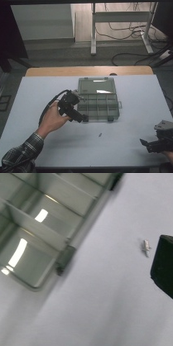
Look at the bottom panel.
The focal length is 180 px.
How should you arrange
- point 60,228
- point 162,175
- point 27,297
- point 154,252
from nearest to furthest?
point 27,297, point 60,228, point 154,252, point 162,175

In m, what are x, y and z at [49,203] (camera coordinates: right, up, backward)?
(-0.043, 0.064, -0.200)

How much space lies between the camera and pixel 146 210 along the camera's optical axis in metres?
0.23

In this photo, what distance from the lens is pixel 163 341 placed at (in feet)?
0.66

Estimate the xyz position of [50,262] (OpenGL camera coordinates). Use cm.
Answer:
(-3.8, -0.3, -18.7)

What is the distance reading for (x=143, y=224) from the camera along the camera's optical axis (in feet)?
0.74

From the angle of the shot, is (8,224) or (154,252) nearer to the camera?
(8,224)

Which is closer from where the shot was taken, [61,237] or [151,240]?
[61,237]

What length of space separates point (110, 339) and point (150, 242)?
0.12 meters

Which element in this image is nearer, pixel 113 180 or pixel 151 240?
pixel 113 180

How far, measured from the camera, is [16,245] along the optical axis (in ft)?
0.59

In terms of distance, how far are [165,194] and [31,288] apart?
0.667ft

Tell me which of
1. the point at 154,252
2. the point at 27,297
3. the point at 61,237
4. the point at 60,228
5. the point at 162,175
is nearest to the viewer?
the point at 61,237

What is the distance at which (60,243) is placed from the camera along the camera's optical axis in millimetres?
168

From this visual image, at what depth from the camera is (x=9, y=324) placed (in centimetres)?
16.4

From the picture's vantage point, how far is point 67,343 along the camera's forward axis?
0.17 meters

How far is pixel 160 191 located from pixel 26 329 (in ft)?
0.73

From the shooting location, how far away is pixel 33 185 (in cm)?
18.9

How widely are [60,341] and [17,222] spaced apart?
0.13m

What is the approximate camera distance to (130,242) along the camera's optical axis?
215mm

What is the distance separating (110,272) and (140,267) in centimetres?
3.5

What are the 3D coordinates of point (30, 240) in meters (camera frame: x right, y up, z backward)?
(-0.059, 0.020, -0.186)

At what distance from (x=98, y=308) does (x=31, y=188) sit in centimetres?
14.7
